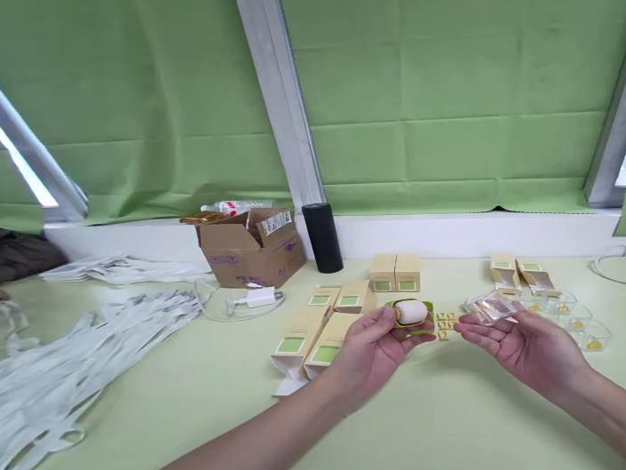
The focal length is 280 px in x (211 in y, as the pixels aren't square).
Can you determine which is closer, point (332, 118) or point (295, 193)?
point (332, 118)

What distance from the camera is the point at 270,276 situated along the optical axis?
68.6 cm

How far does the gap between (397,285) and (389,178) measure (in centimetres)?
38.6

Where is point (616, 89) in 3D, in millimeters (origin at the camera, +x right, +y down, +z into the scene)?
(622, -410, 463)

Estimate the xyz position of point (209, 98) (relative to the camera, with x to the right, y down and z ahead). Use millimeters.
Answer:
(-224, -415, 763)

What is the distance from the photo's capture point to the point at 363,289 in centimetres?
53.4

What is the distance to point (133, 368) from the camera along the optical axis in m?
0.508

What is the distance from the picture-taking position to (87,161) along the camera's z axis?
1.061 meters

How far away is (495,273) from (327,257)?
395 millimetres

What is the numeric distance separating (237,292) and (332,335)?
1.177 feet

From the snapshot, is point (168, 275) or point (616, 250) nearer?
point (616, 250)

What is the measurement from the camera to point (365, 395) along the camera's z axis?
304 millimetres

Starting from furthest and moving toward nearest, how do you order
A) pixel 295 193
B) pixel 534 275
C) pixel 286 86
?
pixel 295 193 > pixel 286 86 > pixel 534 275

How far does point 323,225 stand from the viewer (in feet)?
2.239

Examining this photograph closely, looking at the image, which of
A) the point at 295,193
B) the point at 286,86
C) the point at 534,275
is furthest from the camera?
the point at 295,193

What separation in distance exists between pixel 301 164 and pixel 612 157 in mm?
750

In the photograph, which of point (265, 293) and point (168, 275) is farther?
point (168, 275)

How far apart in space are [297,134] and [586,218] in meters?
0.765

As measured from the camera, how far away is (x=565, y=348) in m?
0.217

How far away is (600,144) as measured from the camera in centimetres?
51.6

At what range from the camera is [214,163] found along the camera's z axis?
34.28 inches

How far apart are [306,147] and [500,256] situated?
22.94 inches

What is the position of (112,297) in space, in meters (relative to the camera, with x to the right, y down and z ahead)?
(-0.444, 0.196, 0.805)
